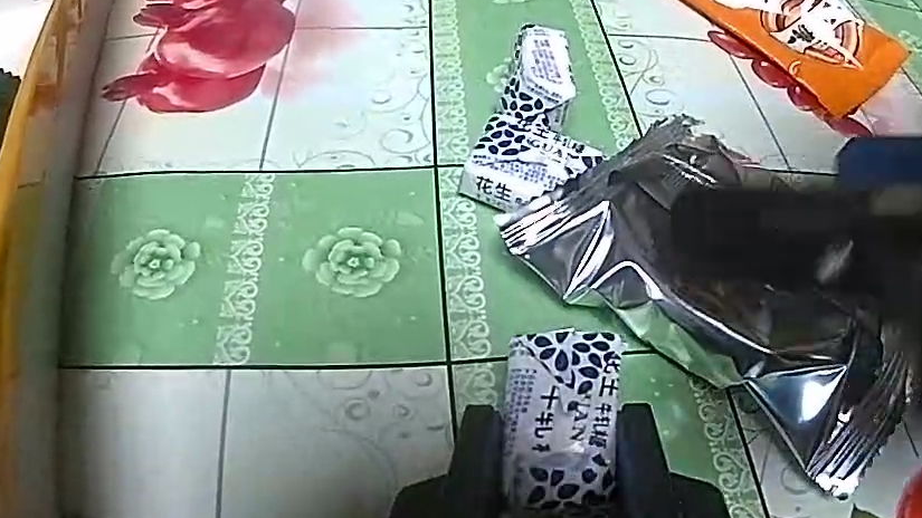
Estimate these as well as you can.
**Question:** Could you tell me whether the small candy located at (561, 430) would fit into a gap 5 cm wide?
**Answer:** yes

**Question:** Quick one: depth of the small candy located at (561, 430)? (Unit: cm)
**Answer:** That's 11.7 cm.

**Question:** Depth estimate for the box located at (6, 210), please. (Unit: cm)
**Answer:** The depth is 9.0 cm.

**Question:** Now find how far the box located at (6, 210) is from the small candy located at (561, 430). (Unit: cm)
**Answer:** 10.6 cm

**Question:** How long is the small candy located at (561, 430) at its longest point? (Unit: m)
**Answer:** 0.034 m end to end.

